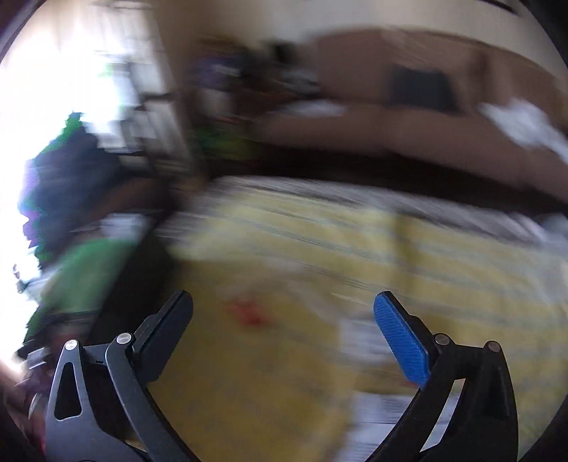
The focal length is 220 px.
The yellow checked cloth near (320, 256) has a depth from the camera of 312 mm.
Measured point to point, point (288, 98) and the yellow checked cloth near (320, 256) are 1122 mm apart.
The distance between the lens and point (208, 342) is 242 mm.
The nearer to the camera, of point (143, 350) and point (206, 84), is point (143, 350).
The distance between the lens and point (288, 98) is 1106 mm.
